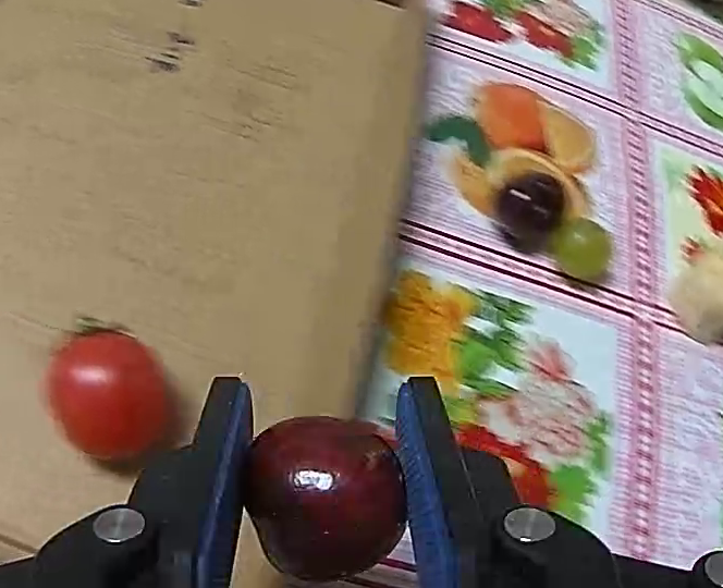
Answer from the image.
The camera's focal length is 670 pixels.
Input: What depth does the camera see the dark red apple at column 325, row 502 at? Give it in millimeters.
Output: The distance between the camera and the dark red apple at column 325, row 502 comes out to 108 mm.
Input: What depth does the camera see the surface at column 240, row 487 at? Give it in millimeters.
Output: The distance between the camera and the surface at column 240, row 487 comes out to 109 mm.
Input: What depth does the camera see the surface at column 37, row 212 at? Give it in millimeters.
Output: The distance between the camera and the surface at column 37, row 212 comes out to 208 mm.
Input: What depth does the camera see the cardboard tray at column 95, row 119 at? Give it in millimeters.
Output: The distance between the camera and the cardboard tray at column 95, row 119 comes out to 234 mm.
